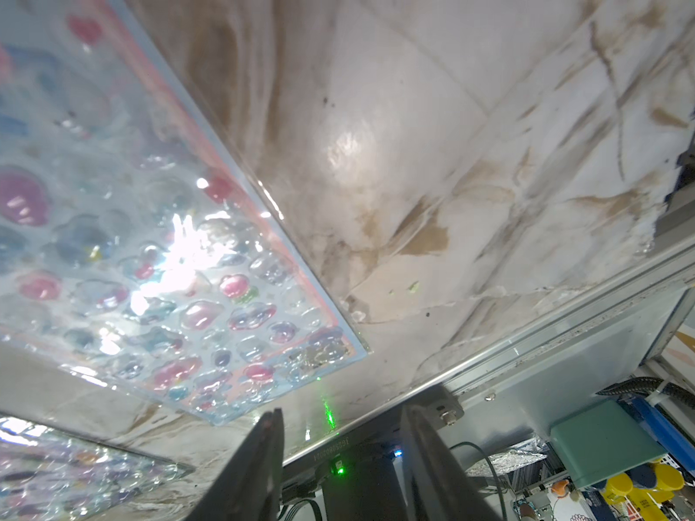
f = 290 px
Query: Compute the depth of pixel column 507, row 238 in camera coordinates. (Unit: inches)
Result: roughly 5.2in
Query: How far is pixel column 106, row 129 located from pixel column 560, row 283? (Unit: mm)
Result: roughly 215mm
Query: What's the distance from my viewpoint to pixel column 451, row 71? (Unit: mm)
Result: roughly 77mm
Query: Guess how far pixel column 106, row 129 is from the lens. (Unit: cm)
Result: roughly 6.3cm
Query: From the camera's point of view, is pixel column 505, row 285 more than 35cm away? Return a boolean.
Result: false
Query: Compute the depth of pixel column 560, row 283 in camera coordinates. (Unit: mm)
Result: roughly 174mm
